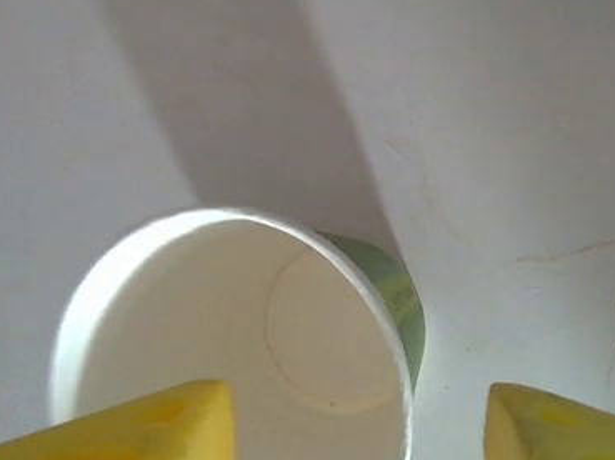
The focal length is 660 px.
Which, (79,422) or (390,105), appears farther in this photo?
(390,105)

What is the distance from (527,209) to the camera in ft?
0.756

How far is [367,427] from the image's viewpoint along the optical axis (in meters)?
0.233

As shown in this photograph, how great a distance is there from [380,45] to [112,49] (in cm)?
11.9

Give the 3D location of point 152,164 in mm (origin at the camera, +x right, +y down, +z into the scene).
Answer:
(-65, -28, 279)

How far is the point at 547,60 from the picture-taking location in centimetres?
22.6

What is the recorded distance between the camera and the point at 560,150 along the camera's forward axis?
22.6 cm

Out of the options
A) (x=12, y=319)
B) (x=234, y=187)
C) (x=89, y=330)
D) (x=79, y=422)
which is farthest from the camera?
(x=12, y=319)

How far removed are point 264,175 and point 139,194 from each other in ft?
0.186

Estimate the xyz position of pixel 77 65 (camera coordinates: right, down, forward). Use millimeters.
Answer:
(-101, -72, 289)

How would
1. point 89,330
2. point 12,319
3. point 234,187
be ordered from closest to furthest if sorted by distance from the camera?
1. point 89,330
2. point 234,187
3. point 12,319

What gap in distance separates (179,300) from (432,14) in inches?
5.46

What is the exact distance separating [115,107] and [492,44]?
15.9 centimetres

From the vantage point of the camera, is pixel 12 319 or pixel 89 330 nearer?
pixel 89 330

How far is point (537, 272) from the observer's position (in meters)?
0.230

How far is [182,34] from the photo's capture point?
0.894 ft

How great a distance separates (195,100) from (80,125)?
0.184 feet

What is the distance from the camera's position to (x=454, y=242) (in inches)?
9.42

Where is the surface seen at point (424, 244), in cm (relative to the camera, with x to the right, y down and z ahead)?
(4.4, 0.5, 24.3)

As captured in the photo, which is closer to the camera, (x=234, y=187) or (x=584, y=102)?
(x=584, y=102)

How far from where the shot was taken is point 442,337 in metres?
0.242

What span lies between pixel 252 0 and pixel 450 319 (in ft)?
0.486

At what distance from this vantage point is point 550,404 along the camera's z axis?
84 millimetres
